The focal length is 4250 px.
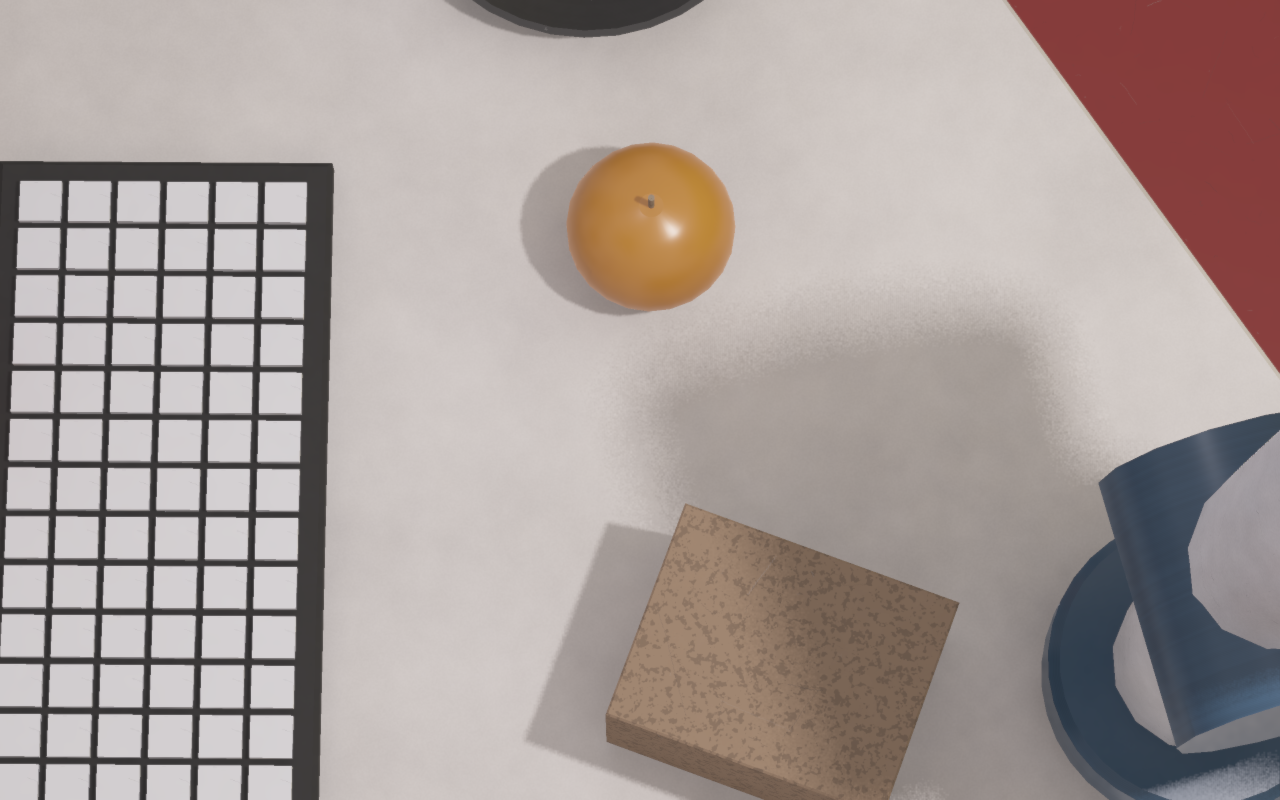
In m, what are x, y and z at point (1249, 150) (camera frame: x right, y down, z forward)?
(0.360, -0.147, 2.511)

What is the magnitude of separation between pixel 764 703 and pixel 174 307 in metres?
0.281

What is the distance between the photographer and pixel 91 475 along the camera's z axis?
5.322 feet

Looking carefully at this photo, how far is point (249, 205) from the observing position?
164.8 cm

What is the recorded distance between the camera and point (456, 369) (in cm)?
165.0

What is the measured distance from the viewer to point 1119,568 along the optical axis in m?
1.596

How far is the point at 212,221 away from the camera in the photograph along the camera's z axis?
164.9 cm

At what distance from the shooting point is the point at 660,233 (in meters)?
1.602

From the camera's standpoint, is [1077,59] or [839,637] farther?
[1077,59]

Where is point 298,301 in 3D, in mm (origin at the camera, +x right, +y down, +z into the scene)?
(-132, -38, 1639)

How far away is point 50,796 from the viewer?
1.593 m

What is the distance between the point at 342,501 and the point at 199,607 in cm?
7.0

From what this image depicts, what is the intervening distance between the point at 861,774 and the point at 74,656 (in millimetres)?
302

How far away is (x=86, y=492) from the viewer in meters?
1.621

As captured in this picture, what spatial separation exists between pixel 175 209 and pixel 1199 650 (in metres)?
0.466

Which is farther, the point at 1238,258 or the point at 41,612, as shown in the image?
the point at 1238,258
